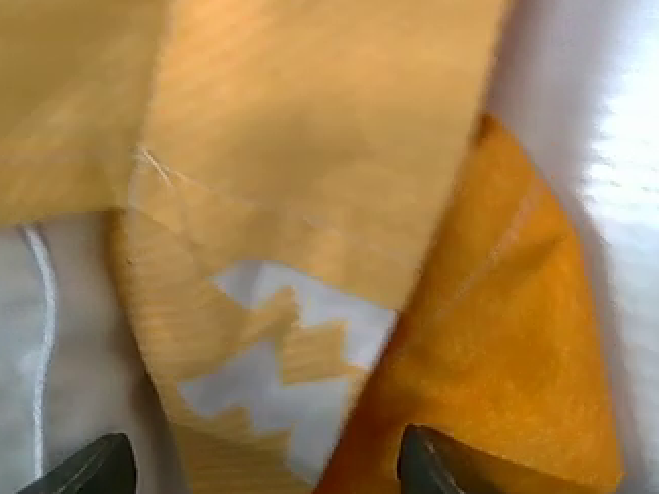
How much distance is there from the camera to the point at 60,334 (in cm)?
13.2

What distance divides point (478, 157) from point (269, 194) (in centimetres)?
3.3

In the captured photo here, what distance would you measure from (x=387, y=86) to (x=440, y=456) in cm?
5.7

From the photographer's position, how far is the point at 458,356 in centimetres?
13.4

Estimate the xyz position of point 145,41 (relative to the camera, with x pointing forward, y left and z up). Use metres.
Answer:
(0.121, 0.027, 0.030)

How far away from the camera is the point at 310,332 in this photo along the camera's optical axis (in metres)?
0.13

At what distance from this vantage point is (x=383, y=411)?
0.14 meters

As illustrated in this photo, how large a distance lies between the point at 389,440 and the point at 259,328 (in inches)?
1.24

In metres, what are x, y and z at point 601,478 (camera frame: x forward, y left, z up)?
(0.122, -0.042, -0.036)

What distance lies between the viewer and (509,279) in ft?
0.42

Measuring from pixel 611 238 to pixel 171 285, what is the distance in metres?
0.07

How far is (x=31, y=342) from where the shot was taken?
12.8 centimetres

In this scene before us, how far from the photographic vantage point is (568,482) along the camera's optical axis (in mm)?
124

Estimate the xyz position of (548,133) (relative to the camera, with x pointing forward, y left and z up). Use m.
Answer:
(0.134, -0.035, 0.018)

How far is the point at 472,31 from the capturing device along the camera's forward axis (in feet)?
0.39

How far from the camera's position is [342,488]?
0.14 metres

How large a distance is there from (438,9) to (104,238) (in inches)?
2.58

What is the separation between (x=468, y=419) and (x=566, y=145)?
0.05m
